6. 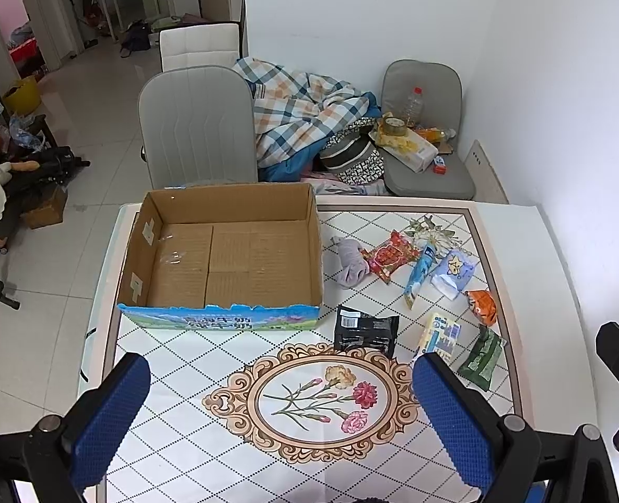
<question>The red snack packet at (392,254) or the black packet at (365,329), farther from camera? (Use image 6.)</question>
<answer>red snack packet</answer>
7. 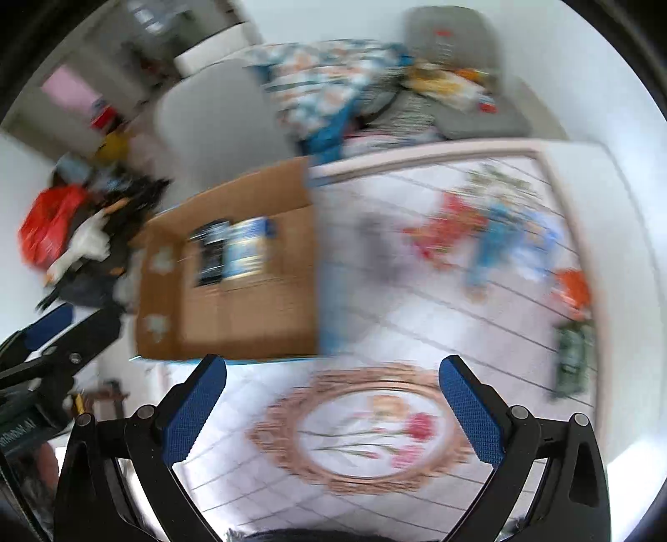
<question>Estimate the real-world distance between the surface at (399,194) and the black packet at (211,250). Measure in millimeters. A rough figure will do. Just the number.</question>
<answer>334</answer>
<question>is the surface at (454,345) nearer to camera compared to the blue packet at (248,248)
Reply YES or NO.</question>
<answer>YES.</answer>
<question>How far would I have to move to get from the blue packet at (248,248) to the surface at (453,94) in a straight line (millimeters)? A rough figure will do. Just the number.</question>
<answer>882</answer>
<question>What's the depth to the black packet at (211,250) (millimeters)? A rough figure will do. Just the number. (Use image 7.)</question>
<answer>421</answer>
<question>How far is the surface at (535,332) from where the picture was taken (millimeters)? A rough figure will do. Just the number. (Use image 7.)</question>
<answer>277</answer>
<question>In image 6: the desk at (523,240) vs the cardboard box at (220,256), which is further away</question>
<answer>desk</answer>
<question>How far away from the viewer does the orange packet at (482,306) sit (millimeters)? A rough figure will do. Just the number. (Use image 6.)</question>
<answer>565</answer>
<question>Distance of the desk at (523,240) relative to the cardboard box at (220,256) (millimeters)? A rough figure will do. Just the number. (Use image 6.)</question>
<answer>760</answer>
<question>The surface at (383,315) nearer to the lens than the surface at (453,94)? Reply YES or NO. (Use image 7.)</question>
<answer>YES.</answer>
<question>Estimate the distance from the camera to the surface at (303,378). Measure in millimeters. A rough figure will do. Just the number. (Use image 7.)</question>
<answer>357</answer>
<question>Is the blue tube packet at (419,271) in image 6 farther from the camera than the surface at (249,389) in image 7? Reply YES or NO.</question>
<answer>YES.</answer>
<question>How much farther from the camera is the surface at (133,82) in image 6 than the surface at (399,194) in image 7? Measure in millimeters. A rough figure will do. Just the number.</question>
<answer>1968</answer>
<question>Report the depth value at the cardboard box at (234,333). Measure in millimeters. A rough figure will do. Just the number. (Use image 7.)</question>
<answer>393</answer>
